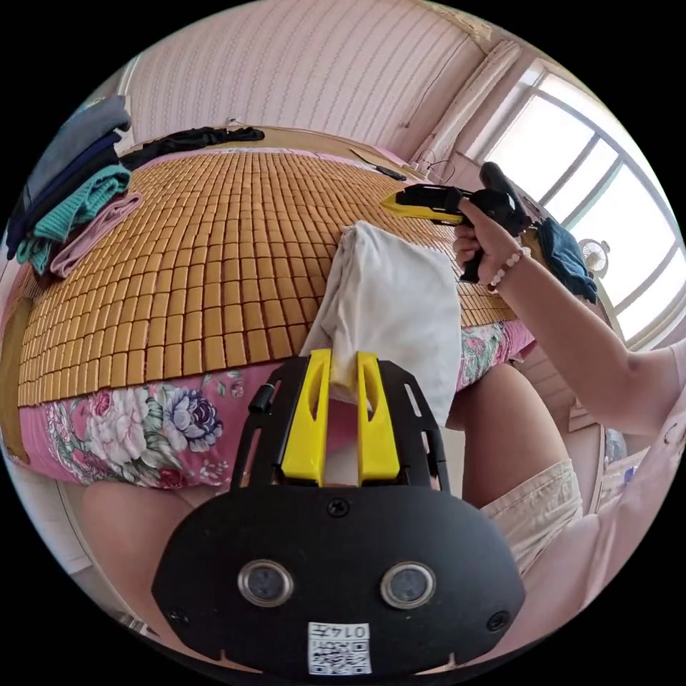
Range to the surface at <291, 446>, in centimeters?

6.7

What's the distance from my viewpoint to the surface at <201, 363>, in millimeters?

184

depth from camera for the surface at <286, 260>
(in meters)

0.286

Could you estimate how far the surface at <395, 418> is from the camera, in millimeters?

79

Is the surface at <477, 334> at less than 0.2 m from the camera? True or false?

False

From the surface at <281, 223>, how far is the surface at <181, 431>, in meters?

0.374

